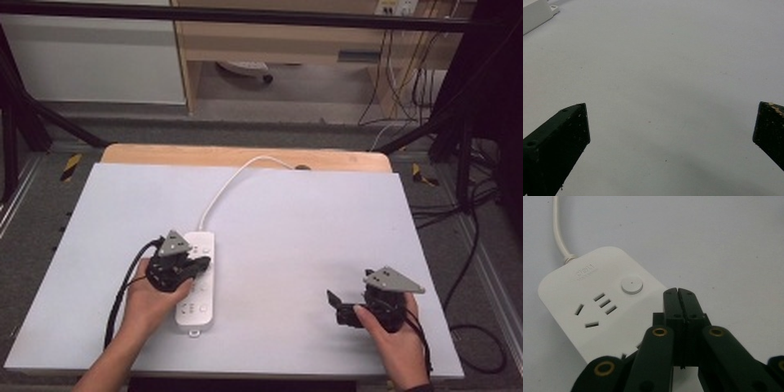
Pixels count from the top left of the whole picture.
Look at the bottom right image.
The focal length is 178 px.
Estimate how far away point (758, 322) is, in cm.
15.0
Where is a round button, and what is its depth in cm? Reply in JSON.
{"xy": [631, 284], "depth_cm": 12.0}
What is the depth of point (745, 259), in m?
0.19
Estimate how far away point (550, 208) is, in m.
0.21
